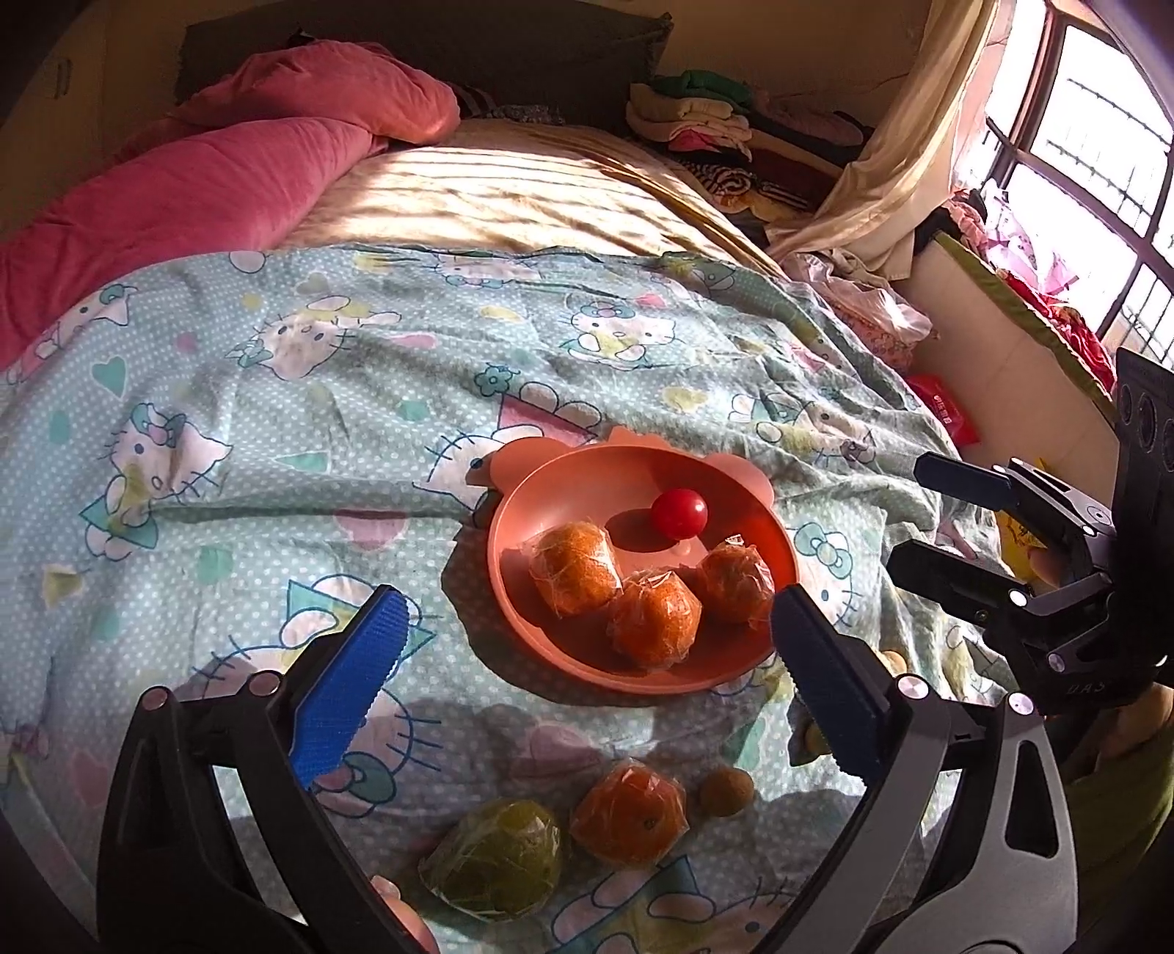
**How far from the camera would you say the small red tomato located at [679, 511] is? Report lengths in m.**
0.232 m

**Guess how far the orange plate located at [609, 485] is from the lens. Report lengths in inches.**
9.7 in

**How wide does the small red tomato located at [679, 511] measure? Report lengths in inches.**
1.2 in

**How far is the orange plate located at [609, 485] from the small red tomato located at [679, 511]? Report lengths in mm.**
41 mm

